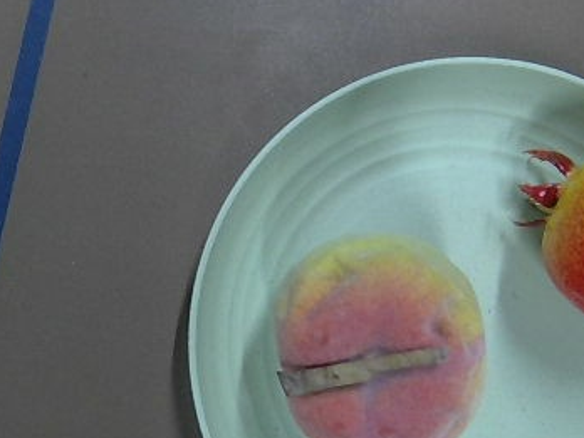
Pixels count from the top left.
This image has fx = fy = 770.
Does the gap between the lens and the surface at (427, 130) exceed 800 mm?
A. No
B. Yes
A

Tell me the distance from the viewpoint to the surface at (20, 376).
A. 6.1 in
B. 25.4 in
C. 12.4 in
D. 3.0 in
C

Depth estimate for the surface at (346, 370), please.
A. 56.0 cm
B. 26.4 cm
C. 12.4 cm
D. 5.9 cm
B

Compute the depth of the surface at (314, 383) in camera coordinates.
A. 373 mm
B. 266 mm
B

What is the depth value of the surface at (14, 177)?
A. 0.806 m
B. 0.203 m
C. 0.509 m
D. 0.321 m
D

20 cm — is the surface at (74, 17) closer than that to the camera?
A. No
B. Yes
A

